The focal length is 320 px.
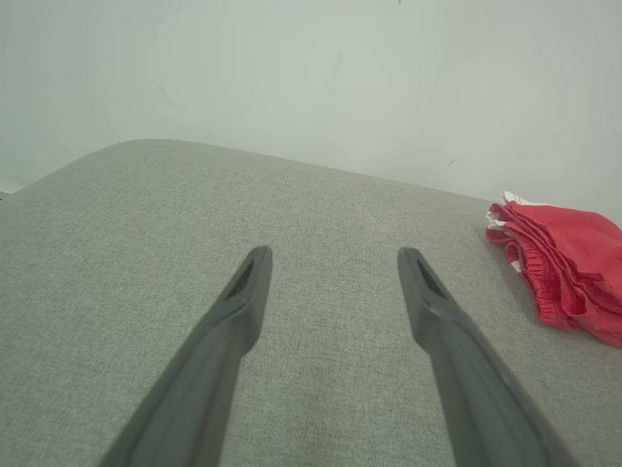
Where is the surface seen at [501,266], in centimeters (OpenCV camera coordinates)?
(18.6, 3.2, 30.2)

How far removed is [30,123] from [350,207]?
0.729 metres

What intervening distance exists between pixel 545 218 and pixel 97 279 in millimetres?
398

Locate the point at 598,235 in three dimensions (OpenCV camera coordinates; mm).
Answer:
(278, 3, 288)

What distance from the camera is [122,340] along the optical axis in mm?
201

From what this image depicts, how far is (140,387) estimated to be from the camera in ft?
0.599

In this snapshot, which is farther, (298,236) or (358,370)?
(298,236)

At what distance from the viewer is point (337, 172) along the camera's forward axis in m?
0.444

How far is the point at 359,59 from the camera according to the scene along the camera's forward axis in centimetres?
54.2

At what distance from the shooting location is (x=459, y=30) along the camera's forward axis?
19.80 inches

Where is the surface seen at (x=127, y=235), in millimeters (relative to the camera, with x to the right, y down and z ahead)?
(-156, 1, 276)

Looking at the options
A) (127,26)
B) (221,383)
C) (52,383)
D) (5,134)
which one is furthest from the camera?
(5,134)

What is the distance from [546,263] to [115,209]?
0.388 m

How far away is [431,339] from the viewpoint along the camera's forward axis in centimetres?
8.0

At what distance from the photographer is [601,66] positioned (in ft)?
1.659

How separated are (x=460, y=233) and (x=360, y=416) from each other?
234 mm

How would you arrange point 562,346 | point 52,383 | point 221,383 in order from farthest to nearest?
point 562,346, point 52,383, point 221,383

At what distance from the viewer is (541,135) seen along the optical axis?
57.7 centimetres

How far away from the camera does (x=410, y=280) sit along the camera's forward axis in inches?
3.58

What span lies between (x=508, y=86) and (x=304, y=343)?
59.1 centimetres

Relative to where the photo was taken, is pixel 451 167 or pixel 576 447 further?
pixel 451 167

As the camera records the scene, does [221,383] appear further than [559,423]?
No

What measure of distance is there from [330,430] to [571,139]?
69.8cm
